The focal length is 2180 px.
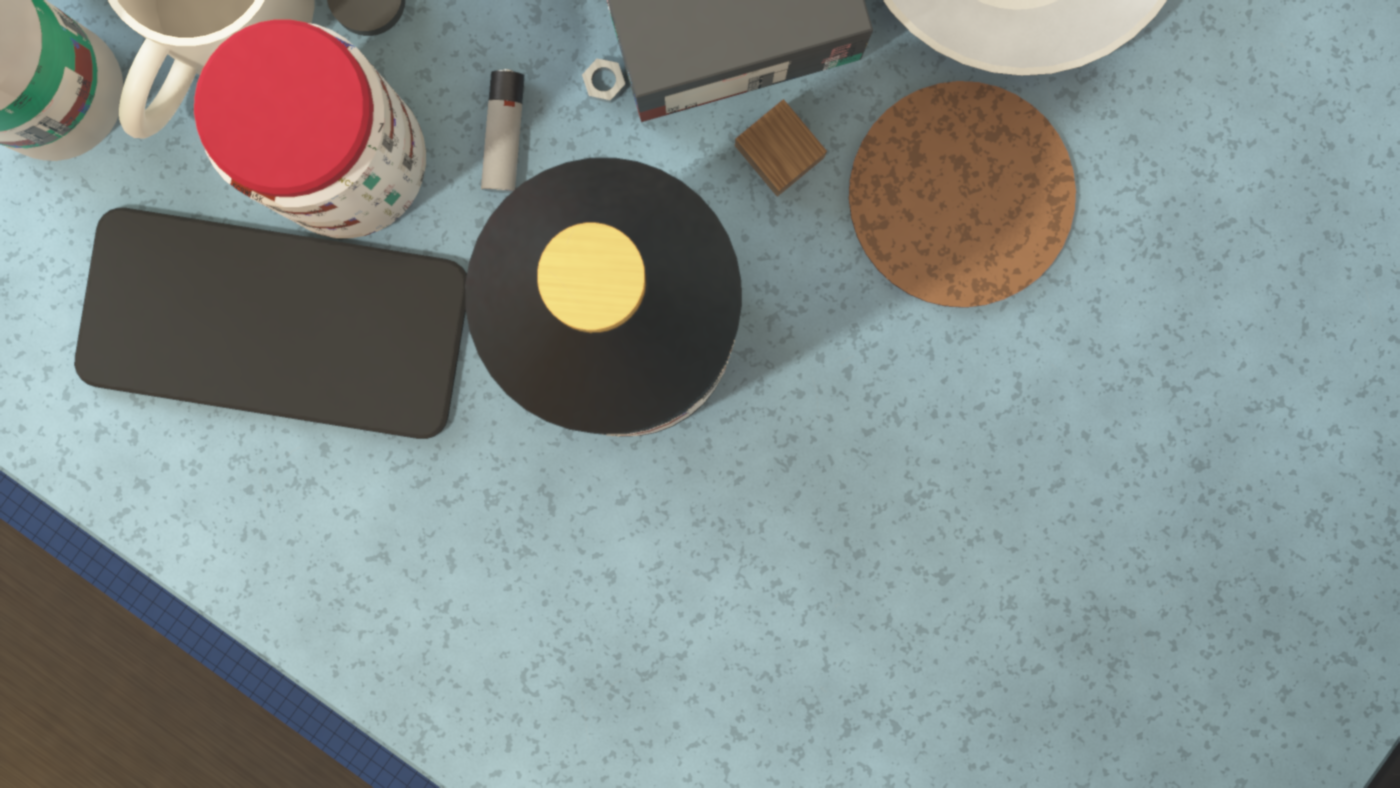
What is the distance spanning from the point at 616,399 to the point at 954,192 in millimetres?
296

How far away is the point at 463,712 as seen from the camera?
0.921m

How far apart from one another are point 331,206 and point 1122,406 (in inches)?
13.49

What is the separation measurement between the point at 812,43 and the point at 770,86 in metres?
0.070

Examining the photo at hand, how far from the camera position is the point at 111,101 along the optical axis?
0.911 meters

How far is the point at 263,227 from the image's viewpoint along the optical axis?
926 mm

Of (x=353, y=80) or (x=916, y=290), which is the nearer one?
(x=353, y=80)

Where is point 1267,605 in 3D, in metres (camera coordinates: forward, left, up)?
(0.922, -0.240, -0.089)

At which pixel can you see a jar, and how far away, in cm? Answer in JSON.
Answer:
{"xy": [309, 128], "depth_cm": 77.9}

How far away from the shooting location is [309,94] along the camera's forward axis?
779 mm

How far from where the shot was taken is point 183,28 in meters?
0.924

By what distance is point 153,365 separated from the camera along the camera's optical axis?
916mm

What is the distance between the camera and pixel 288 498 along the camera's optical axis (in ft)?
3.028

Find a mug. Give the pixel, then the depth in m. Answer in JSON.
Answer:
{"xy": [184, 50], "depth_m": 0.854}

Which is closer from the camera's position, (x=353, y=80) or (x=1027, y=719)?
(x=353, y=80)

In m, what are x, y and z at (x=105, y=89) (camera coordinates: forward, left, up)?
(0.900, 0.245, 0.126)

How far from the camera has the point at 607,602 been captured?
36.29 inches

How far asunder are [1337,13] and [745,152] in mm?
260
